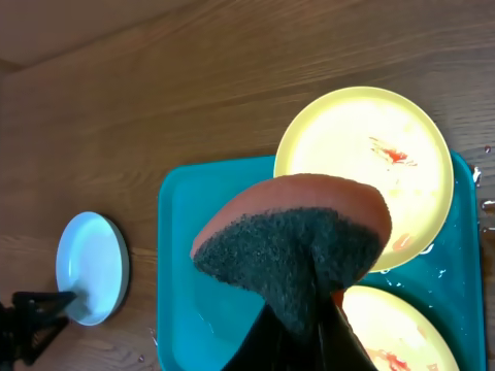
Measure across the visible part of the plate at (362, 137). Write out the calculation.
Actual size ~ 17.7 cm
Edge pixels: (309, 105), (438, 230)
Size in the image = sqrt((438 - 309)**2 + (230 - 105)**2) = 180 px
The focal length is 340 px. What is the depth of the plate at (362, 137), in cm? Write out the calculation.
Depth = focal length * actual size / size in the image = 340 * 17.7 / 180 = 33.4 cm
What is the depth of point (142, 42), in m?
0.559
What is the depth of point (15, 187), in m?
0.730
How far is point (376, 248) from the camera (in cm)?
8.5
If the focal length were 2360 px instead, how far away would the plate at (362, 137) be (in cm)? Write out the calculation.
Depth = focal length * actual size / size in the image = 2360 * 17.7 / 180 = 232.1 cm
